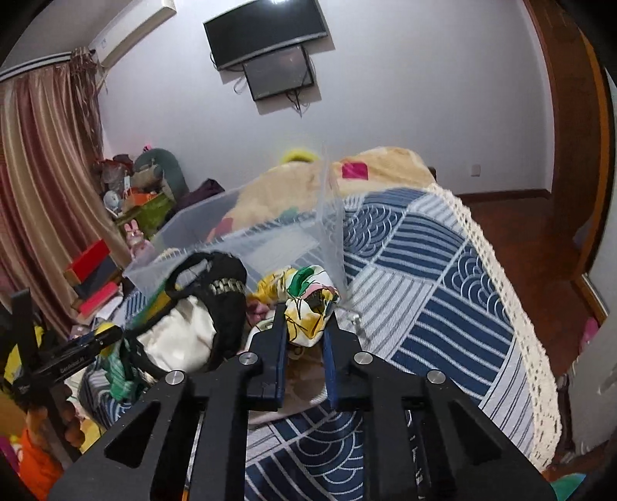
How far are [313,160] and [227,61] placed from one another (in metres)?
0.925

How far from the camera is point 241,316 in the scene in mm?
134

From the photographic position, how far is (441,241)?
0.626 feet

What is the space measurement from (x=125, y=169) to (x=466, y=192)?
2724 mm

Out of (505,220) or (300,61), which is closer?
(300,61)

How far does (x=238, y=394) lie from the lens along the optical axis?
0.062 m

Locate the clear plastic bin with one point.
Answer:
(239,231)

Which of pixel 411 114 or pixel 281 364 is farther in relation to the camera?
pixel 411 114

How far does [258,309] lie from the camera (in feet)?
0.477

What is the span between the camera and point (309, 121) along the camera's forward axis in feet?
4.474

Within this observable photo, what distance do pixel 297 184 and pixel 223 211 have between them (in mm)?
459

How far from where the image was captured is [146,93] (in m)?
1.260

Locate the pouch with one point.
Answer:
(201, 308)

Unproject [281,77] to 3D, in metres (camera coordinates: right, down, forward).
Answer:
(-0.119, -1.076, 1.138)

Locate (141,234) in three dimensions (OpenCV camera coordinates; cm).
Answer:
(-80.2, -10.8, 100.1)

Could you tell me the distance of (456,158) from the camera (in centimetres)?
131.8

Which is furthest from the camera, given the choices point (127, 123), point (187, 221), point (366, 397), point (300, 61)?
point (127, 123)

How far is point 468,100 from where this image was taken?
104.2 cm

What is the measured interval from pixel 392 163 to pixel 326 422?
30.57 inches
